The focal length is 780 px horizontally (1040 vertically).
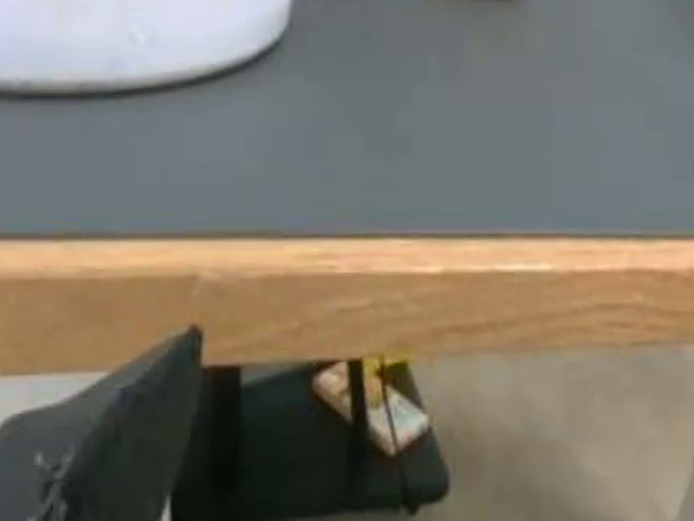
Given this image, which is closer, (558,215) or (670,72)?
(558,215)

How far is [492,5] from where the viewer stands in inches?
17.52

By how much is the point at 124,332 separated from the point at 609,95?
9.16 inches

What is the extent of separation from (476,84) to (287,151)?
0.107 metres

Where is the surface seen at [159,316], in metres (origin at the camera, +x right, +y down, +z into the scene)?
(-0.054, 0.013, 0.236)

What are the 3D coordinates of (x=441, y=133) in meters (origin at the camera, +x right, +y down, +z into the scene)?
(0.037, -0.036, 0.304)

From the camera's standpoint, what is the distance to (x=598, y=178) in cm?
28.9

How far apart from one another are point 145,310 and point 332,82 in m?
0.129

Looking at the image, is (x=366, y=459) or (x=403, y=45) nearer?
(x=403, y=45)

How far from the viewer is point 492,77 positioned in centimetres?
35.9

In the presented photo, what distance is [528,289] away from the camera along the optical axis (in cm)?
25.1

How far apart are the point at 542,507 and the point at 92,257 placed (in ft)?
4.009

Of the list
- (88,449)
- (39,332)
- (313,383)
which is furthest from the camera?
(313,383)

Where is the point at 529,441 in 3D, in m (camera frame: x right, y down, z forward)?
(0.352, 0.261, 1.468)

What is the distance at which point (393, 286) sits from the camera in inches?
9.61

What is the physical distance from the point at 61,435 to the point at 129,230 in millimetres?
144

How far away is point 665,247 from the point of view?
0.865 feet

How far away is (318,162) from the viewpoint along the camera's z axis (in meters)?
0.278

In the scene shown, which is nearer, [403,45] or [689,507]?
[403,45]

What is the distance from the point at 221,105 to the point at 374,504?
3.298ft

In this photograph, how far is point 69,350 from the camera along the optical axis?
23.4 cm

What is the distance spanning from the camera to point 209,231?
240 mm

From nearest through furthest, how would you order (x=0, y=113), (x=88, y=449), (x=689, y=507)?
(x=88, y=449) → (x=0, y=113) → (x=689, y=507)
